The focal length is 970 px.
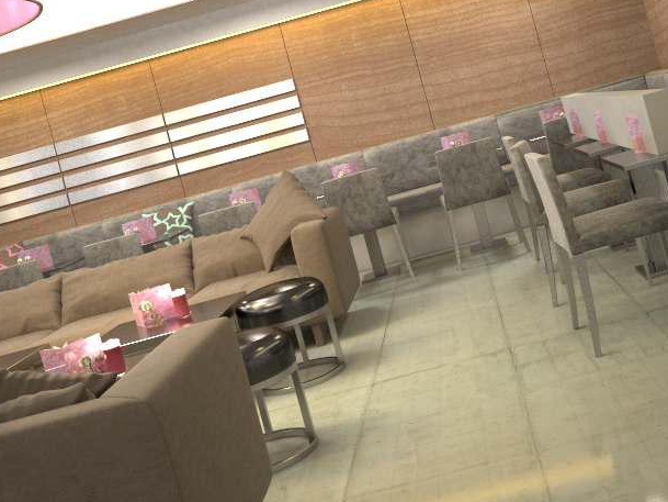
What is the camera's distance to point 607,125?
4.47m

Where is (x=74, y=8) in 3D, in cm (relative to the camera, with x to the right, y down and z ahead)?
(-119, -110, 441)

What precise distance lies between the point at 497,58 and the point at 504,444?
15.9 ft

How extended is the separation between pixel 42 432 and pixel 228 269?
134 inches

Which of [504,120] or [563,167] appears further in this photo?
[504,120]

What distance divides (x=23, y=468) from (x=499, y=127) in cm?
560

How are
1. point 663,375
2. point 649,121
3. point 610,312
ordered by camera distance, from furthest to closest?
point 610,312, point 649,121, point 663,375

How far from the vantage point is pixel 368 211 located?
20.2ft

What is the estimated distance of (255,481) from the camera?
2.72 m

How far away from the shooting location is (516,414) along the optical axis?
10.7 feet

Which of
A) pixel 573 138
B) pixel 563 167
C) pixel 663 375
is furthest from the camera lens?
pixel 563 167

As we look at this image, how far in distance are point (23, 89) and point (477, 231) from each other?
3661 mm

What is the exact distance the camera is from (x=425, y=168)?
290 inches

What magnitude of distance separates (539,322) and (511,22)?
3.65m

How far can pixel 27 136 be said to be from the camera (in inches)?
309

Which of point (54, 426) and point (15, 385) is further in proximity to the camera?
point (15, 385)

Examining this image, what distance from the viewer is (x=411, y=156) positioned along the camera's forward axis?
24.2 ft

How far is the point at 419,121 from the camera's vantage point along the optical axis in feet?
24.6

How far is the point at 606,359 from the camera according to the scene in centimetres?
354

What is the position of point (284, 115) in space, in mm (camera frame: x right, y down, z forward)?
(-390, -1057, 7608)

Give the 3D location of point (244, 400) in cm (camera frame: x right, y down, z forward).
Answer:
(-24, 41, 280)

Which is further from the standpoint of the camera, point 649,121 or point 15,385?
point 649,121

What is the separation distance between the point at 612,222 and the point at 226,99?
459 centimetres
